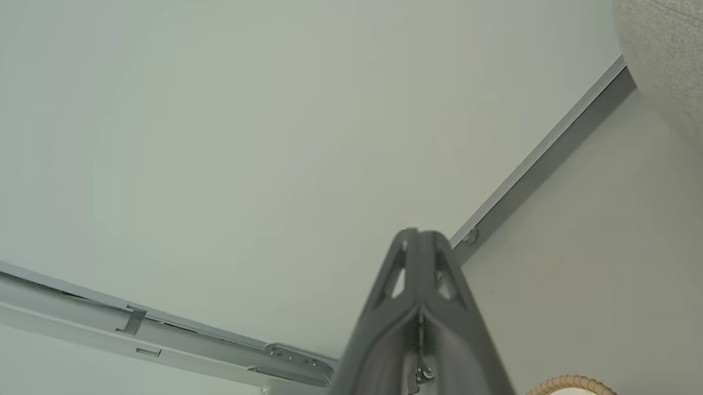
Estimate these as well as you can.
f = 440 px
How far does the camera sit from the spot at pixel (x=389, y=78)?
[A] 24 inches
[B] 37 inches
[A]
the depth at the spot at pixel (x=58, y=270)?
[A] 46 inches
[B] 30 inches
[B]
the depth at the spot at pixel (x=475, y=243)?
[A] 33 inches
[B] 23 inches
[A]
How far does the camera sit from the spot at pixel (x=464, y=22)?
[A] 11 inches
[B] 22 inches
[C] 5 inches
[B]
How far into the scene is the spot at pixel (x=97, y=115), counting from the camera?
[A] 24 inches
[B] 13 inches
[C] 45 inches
[A]
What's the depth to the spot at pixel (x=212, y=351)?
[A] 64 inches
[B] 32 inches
[B]
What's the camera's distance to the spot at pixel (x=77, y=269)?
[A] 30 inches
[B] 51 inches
[A]
